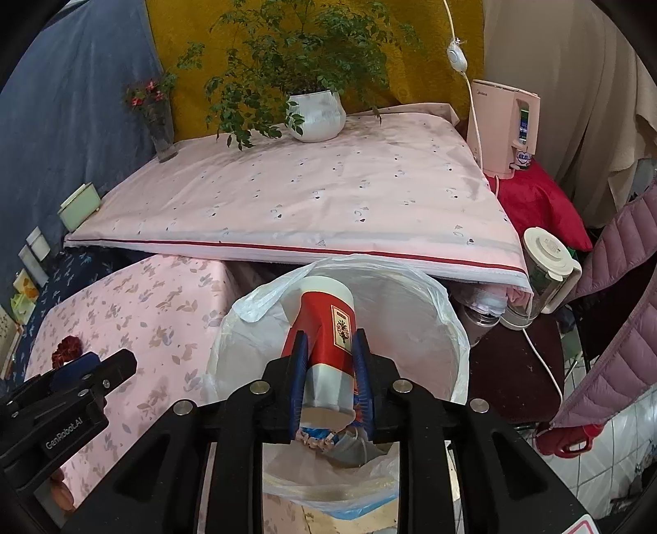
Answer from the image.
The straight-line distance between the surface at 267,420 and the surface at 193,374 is 22cm.
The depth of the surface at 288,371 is 9cm.
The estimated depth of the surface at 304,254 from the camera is 31cm.
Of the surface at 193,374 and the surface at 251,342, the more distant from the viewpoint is the surface at 251,342.
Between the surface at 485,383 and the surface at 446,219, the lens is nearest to the surface at 446,219.
